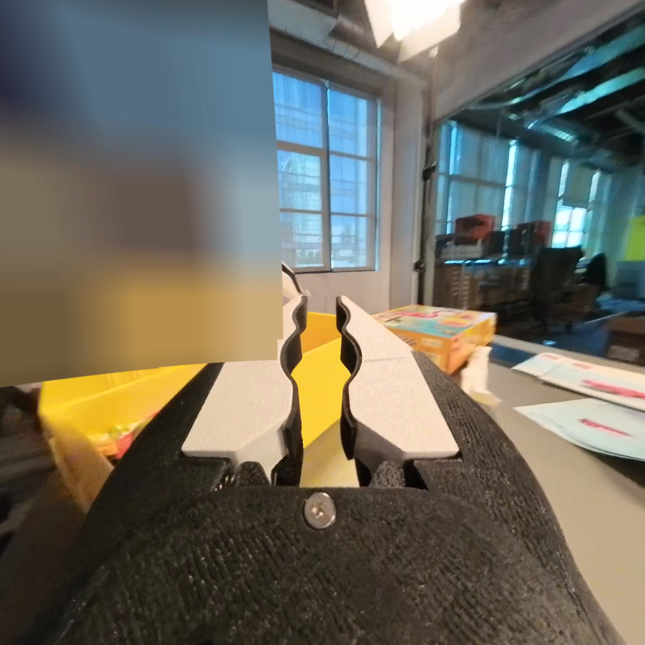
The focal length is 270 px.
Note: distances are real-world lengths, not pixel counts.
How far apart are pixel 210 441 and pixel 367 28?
333.3cm

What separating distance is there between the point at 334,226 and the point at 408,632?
140.86 inches

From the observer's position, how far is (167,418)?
0.072 metres

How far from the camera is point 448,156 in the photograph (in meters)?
4.027

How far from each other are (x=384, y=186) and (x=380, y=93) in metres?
1.025

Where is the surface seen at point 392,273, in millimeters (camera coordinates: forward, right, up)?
(3765, 975, 680)

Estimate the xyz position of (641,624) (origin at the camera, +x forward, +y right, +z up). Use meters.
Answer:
(0.133, 0.157, -0.148)

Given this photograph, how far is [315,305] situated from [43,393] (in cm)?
306.6

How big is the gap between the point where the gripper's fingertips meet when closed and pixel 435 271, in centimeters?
395.2

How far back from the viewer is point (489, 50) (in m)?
2.490

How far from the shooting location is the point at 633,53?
266.0cm

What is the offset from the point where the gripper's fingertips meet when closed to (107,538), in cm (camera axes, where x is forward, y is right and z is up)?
(-10.3, -3.9, -5.3)

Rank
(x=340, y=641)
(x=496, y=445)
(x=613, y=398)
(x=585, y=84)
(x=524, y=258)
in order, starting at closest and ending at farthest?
(x=340, y=641) → (x=496, y=445) → (x=613, y=398) → (x=585, y=84) → (x=524, y=258)

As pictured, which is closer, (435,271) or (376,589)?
(376,589)

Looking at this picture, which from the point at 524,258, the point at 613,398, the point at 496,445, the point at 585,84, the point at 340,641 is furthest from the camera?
the point at 524,258

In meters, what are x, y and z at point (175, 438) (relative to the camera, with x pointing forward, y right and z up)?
(0.067, -0.036, -0.029)

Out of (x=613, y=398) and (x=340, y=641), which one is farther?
(x=613, y=398)

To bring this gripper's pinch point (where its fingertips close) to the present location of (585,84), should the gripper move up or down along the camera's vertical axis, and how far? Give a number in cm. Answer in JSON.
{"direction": "up", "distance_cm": 262.1}

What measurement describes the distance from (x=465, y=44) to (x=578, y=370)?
12.281ft

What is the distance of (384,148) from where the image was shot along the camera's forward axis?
11.253 ft

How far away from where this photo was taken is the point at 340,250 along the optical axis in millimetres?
3483

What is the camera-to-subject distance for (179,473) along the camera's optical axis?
0.060 m

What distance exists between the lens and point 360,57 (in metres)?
2.504

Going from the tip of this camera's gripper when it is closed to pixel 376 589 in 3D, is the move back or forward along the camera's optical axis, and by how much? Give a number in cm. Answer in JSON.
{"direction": "back", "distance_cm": 11.2}

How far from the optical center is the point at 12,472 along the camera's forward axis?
1.190 m

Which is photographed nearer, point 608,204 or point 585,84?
point 585,84

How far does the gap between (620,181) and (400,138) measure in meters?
4.325
